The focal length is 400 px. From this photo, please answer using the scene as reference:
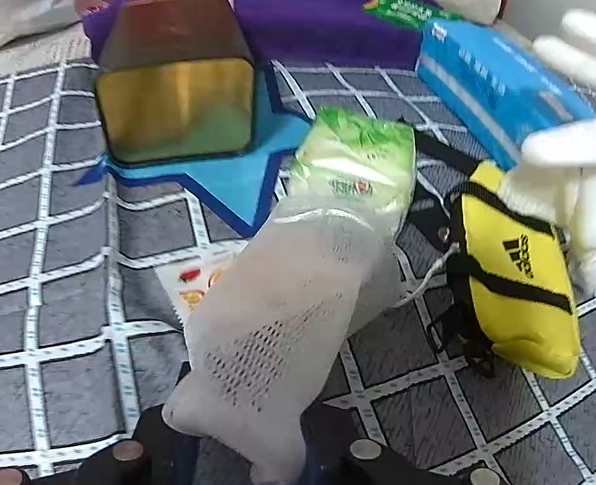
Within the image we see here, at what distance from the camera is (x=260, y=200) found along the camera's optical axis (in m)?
0.194

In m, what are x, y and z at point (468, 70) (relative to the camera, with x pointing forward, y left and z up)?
(0.252, -0.126, 0.124)

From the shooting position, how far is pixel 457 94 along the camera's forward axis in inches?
10.78

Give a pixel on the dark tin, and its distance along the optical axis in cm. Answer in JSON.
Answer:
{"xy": [176, 82], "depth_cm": 17.4}

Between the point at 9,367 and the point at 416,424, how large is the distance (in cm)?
15.8

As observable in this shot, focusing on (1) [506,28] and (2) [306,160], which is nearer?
(2) [306,160]

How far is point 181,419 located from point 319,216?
90mm

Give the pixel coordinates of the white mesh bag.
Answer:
(290, 303)

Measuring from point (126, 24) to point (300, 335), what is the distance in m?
0.206

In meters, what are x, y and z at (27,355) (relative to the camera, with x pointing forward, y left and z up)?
(0.123, 0.103, -0.042)

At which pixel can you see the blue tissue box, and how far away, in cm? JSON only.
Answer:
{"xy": [498, 88], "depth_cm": 22.8}

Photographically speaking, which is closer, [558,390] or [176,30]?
[558,390]

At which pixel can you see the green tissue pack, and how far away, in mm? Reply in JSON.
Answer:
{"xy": [352, 173], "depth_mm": 177}

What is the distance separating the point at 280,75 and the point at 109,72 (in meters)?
0.146

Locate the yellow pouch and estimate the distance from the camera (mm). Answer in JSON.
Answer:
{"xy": [517, 277], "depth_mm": 159}

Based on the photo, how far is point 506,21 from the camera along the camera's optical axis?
681 mm

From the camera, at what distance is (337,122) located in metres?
0.208

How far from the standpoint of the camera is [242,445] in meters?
0.081

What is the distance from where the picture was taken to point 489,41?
25.9 centimetres

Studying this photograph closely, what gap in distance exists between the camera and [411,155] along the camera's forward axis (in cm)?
19.6

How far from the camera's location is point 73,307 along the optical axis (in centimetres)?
13.8

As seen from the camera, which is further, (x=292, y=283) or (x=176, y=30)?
(x=176, y=30)
